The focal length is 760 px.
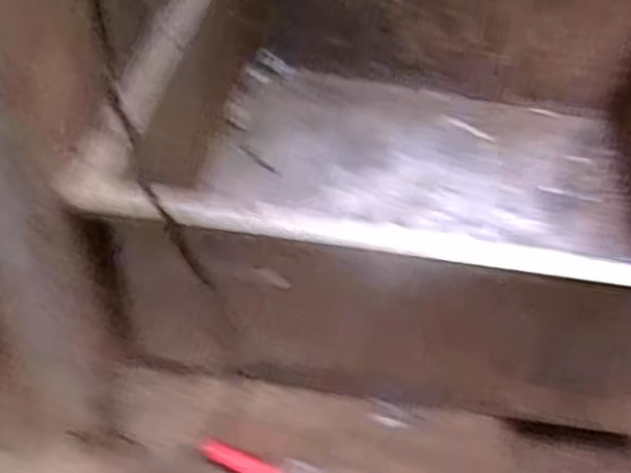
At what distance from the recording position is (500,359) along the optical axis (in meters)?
1.127

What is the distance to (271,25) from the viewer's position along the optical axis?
180.5cm

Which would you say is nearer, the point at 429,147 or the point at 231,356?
the point at 231,356

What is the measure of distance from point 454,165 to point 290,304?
0.708 m

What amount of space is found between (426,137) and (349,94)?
0.856 ft

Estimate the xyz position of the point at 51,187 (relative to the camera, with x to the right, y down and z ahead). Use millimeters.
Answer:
(-313, -59, 962)

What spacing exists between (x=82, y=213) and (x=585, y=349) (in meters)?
0.718

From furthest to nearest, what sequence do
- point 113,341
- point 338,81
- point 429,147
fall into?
point 338,81 → point 429,147 → point 113,341

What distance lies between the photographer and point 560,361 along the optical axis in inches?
43.58

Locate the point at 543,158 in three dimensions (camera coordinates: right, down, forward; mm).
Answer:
(533, -182, 1709)

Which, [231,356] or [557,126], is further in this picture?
[557,126]

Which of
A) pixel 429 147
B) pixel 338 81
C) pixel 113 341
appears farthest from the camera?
pixel 338 81

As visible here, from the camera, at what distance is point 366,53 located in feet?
6.038

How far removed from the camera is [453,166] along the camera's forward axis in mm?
1657

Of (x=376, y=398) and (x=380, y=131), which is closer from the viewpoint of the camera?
(x=376, y=398)

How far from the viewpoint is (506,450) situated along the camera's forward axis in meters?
1.234

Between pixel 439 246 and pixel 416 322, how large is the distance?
7.17 inches

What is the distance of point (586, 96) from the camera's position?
184.4 centimetres

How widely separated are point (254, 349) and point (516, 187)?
737 mm

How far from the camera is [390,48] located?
182.7 centimetres

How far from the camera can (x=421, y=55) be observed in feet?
5.997

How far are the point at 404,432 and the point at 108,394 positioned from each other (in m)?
0.464

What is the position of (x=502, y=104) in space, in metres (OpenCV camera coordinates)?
(0.477, -0.333, 1.866)
